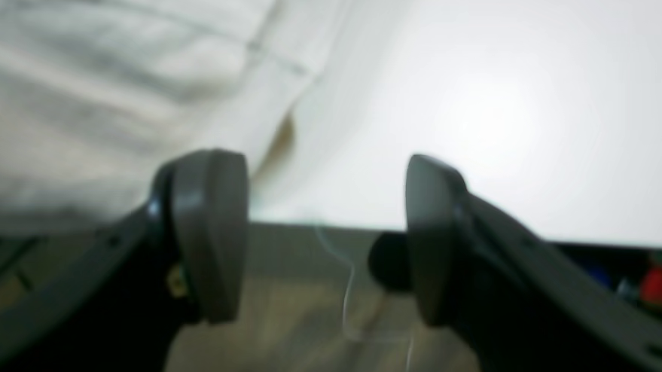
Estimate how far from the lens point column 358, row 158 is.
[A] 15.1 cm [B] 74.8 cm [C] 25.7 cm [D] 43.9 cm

[A] 15.1 cm

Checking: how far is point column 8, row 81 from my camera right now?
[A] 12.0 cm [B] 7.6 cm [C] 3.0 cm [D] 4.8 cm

[A] 12.0 cm

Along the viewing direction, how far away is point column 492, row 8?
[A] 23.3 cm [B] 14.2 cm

[B] 14.2 cm

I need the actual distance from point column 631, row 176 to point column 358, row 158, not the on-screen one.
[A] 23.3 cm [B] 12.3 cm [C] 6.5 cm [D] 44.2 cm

[B] 12.3 cm

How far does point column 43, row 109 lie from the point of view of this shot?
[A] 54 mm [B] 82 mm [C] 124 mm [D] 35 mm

[C] 124 mm

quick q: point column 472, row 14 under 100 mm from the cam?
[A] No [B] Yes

[A] No

